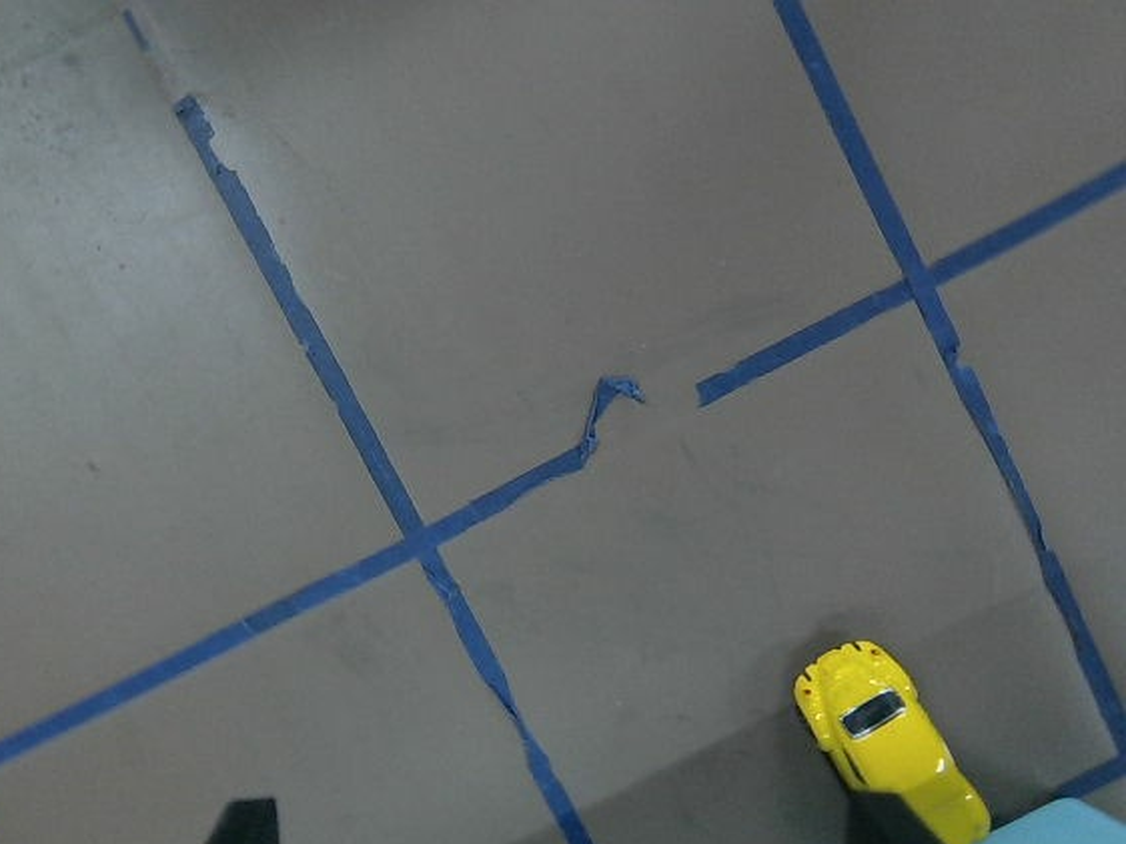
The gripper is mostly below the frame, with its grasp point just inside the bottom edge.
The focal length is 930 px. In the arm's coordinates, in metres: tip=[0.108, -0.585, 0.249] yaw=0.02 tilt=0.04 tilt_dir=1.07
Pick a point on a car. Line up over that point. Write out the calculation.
Car: at (856, 696)
Spot straight below the gripper: (507, 582)
Error right in the picture: about 0.144 m
Error up in the picture: about -0.047 m
Picture right, in the arm's axes = (cos(yaw), sin(yaw)) = (cos(0.02), sin(0.02)) = (1.000, 0.020)
Picture up, in the arm's axes = (-sin(yaw), cos(yaw)) = (-0.020, 1.000)
Move = error right * picture right + error up * picture up = 0.144 * (1.000, 0.020) + (-0.047) * (-0.020, 1.000) = (0.145, -0.044) m
Target = tip + move = (0.108, -0.585) + (0.145, -0.044) = (0.253, -0.629) m
Length of the move = sqrt(0.145^2 + (-0.044)^2) = 0.152 m
Lined up to begin with (within 0.02 m)? 0.152 >= 0.02, so no
